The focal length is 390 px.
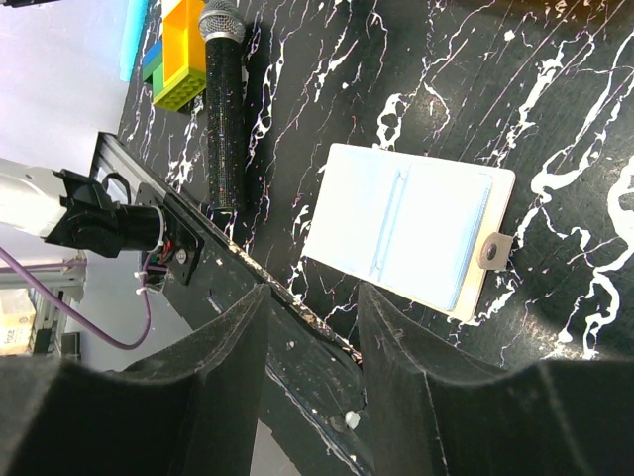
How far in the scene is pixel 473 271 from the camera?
0.846 feet

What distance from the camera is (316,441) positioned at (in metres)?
0.351

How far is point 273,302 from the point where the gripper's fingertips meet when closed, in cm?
26.0

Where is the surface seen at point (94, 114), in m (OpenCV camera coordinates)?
(-0.406, -0.232, 0.700)

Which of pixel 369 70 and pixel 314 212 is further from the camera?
pixel 314 212

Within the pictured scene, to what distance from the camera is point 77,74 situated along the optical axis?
0.653 meters

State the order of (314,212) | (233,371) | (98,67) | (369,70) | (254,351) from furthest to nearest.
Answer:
(98,67) → (314,212) → (369,70) → (254,351) → (233,371)

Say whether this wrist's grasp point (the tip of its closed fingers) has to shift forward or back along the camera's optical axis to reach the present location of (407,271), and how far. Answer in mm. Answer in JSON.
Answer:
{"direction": "forward", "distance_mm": 139}

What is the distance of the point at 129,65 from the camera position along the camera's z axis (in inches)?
25.94

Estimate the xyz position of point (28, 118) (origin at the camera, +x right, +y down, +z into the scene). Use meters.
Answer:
(-0.482, -0.206, 0.640)

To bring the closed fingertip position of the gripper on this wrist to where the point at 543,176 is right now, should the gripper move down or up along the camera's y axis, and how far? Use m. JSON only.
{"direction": "up", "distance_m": 0.060}

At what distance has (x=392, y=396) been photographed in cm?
7.7

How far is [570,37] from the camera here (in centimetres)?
22.9

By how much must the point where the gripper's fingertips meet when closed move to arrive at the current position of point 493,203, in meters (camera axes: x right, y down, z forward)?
(0.117, -0.045, 0.103)

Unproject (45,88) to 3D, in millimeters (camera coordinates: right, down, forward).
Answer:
(-450, -253, 634)

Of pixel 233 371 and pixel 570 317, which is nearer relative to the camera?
pixel 233 371

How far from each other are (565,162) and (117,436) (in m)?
0.261

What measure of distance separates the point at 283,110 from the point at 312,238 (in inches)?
5.47

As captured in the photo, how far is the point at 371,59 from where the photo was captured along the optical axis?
0.325 meters

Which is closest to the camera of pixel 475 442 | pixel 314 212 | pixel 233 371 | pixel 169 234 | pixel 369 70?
pixel 475 442

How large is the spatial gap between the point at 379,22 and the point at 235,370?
326mm

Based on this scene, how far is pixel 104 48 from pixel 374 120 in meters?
0.582

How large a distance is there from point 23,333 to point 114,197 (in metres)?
0.518

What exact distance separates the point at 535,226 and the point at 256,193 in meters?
0.275

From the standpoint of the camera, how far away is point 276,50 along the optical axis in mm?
406

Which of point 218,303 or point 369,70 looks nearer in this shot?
point 369,70

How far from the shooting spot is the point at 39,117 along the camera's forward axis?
649 mm
